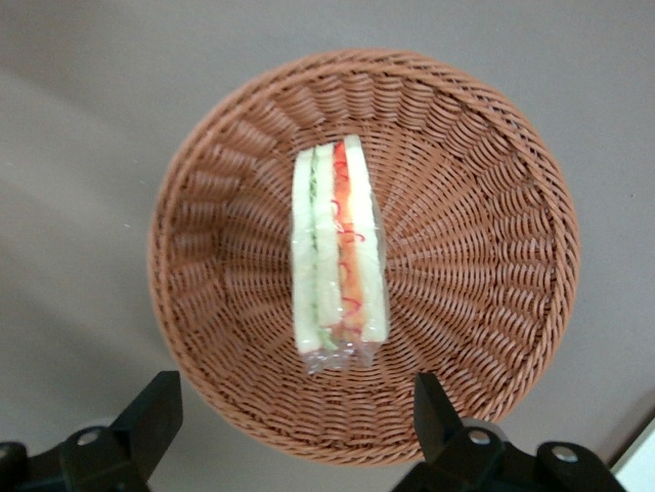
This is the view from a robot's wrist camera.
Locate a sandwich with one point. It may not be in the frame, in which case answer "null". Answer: <339, 246>
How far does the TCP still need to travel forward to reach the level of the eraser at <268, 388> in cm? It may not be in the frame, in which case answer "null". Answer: null
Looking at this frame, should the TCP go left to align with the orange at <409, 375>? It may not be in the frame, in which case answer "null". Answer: null
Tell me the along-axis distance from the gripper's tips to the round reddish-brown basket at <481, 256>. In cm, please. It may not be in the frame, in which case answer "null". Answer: 14.6
